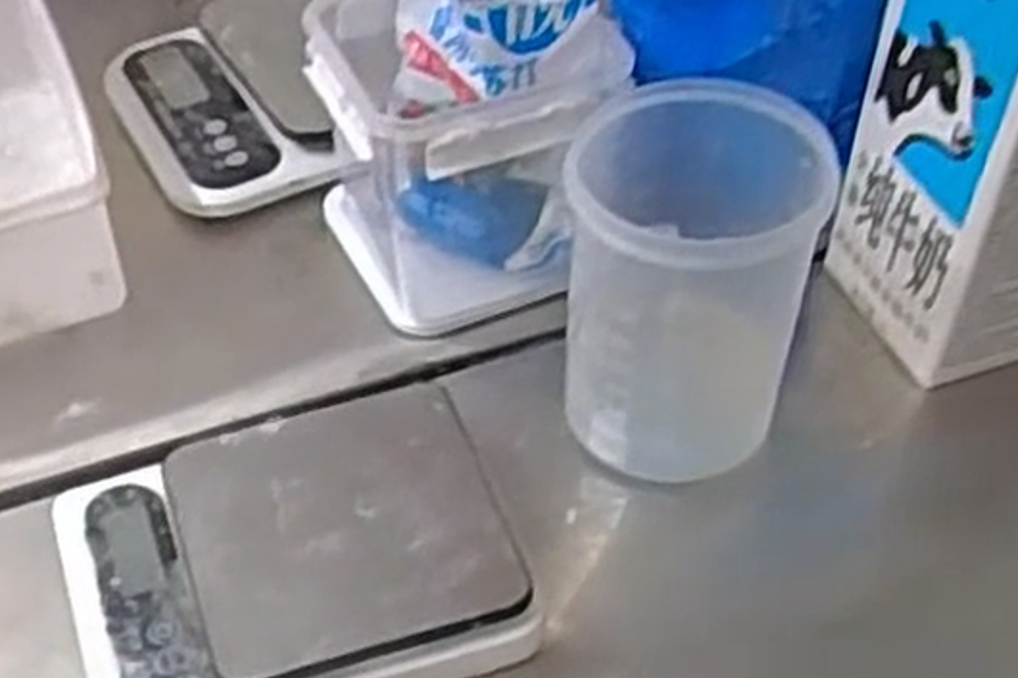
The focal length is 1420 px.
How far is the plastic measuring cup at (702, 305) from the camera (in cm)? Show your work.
Edges: (700, 79), (700, 482)
True span: about 16.2 cm
Span in pixels = 482 - 79 = 403 px
Distance = focal length * true span / span in pixels = 1420 * 16.2 / 403 = 57.1 cm
